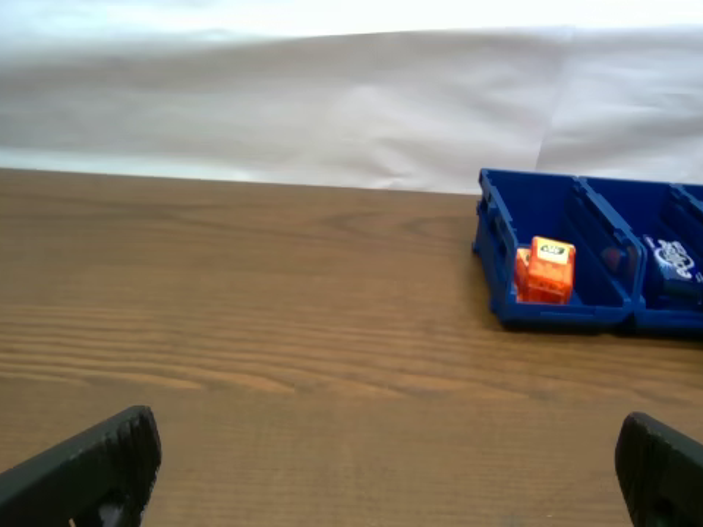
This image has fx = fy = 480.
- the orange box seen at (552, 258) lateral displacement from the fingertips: right: 12.8 cm
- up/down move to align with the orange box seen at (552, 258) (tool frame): down: 9.9 cm
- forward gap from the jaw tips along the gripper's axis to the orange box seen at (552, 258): 29.8 cm
